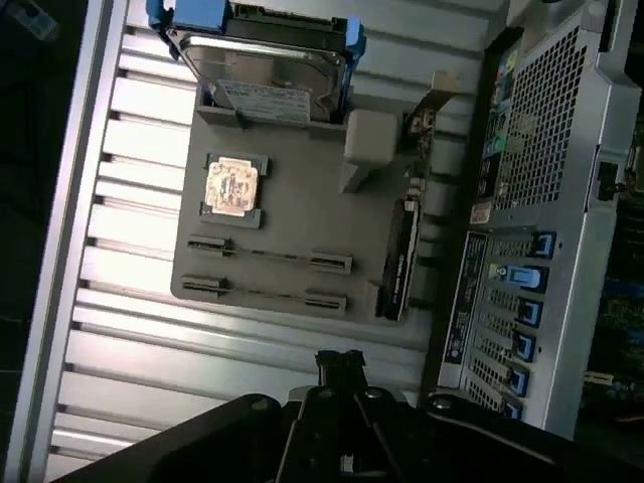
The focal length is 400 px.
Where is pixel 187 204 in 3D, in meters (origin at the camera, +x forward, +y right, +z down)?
(0.361, -0.121, -0.038)

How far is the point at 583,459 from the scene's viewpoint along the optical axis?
0.249 feet

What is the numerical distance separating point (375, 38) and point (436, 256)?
0.693 feet

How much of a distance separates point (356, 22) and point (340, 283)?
8.54 inches

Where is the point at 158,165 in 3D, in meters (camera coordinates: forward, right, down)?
(0.368, -0.151, -0.075)

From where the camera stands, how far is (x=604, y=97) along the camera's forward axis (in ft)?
0.67

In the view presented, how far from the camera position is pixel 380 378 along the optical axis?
37.0cm

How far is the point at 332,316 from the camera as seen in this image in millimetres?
364

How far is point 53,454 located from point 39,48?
4.243 ft

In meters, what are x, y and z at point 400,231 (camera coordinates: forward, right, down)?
(0.291, 0.059, -0.011)

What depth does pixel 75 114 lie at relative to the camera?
0.36 metres

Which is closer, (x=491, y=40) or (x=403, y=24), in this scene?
(x=491, y=40)

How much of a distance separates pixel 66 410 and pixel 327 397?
1.251ft

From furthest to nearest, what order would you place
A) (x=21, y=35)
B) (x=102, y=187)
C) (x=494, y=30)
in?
(x=21, y=35)
(x=102, y=187)
(x=494, y=30)

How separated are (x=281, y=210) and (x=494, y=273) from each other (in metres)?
0.19

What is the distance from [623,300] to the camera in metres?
0.36

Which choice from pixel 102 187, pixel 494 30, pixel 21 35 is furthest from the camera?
pixel 21 35

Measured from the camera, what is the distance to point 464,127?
1.215 feet

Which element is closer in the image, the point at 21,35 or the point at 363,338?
the point at 363,338

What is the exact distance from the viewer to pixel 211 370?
36.9 cm

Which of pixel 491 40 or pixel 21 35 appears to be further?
pixel 21 35

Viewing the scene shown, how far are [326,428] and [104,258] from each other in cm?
34.8

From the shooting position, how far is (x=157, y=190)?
36.9 centimetres
